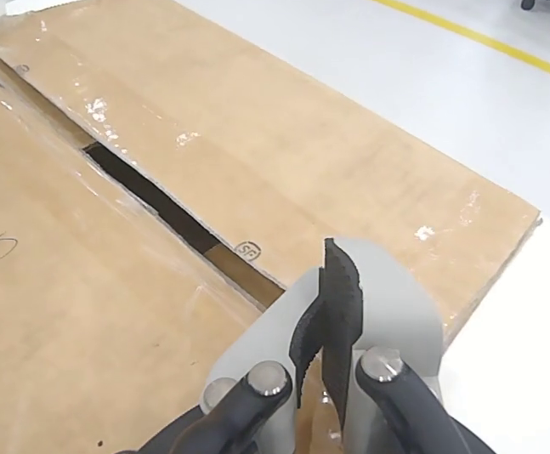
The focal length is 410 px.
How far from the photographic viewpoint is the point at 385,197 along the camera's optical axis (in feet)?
0.59

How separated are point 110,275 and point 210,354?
51 millimetres

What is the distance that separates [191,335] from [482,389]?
0.25 metres

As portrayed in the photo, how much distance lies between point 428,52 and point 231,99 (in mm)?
1826

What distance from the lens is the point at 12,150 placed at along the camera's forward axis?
0.666 feet

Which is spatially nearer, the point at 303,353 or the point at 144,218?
the point at 303,353

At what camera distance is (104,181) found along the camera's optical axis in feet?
0.62

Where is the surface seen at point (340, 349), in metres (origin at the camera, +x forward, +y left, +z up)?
(0.101, -0.016, -0.031)

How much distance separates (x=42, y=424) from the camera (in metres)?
0.12

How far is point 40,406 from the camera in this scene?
12.7 centimetres

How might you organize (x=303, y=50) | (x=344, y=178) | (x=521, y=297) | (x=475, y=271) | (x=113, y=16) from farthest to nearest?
(x=303, y=50) → (x=521, y=297) → (x=113, y=16) → (x=344, y=178) → (x=475, y=271)

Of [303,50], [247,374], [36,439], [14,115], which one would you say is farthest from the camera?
[303,50]

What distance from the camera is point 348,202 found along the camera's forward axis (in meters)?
0.18

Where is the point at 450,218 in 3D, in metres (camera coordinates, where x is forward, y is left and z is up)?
(0.174, -0.076, 0.004)

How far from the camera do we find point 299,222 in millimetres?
170

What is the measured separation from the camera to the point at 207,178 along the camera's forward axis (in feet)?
0.61

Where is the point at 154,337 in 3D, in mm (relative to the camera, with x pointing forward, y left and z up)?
(142, 42, -38)

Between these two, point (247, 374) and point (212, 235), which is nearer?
point (247, 374)

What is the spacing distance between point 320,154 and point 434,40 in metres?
1.95

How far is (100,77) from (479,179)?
203mm

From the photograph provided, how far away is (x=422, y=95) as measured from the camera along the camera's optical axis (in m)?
1.57

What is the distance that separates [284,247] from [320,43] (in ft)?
5.89

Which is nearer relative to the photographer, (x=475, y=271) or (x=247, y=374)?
(x=247, y=374)
